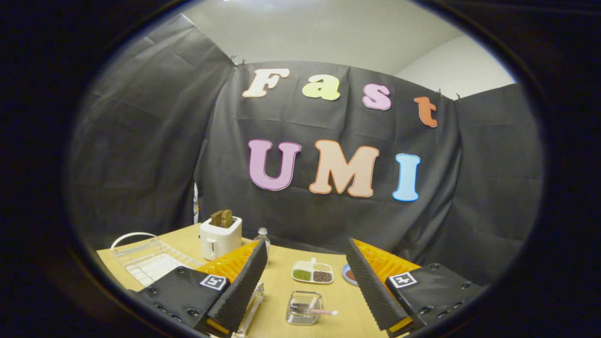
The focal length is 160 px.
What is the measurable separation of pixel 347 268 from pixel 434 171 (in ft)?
2.609

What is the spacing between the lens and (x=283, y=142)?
91.9 cm

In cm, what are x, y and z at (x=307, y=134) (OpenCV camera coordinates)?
(4.1, -22.5, 90.6)

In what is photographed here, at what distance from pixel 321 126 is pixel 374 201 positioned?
0.565 meters

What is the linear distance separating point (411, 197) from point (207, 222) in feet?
3.326

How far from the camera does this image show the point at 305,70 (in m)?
0.996

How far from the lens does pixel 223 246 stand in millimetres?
458

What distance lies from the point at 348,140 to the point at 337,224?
0.531 m

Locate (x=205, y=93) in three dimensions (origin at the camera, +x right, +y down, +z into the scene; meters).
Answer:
(-0.688, -0.634, 0.902)

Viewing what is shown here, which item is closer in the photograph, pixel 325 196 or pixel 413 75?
pixel 325 196

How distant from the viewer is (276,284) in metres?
0.414

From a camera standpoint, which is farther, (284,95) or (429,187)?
(284,95)

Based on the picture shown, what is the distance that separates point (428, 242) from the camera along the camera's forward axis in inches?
25.70

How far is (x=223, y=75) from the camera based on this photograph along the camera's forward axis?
0.995 m

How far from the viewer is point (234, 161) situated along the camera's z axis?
0.948m

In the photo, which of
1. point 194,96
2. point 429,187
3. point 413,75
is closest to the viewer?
point 429,187

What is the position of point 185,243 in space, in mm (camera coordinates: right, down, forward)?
(-547, 381, 531)

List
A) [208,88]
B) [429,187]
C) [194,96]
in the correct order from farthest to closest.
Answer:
1. [208,88]
2. [194,96]
3. [429,187]

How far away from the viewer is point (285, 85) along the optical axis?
0.989 metres

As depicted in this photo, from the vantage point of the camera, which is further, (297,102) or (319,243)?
(297,102)

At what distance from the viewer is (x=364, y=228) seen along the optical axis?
2.534 feet

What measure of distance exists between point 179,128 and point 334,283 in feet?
3.984

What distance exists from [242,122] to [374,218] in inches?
41.09
